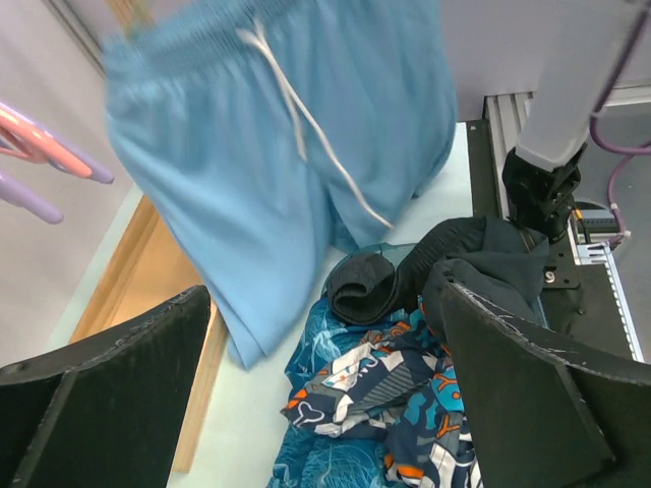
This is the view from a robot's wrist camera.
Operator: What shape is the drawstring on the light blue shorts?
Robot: It is long, thin and gently curved.
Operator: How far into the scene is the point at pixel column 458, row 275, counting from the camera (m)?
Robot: around 0.374 m
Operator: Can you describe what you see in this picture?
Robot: Light blue shorts with a drawstring are in front of me, with a crumpled pile of dark and patterned clothes below them and my two black gripper fingers at the bottom edge.
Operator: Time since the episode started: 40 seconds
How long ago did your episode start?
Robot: It started 40 seconds ago.
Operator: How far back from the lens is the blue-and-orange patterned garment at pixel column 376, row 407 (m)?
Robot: around 0.377 m
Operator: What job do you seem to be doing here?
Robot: Handling clothes or laundry.
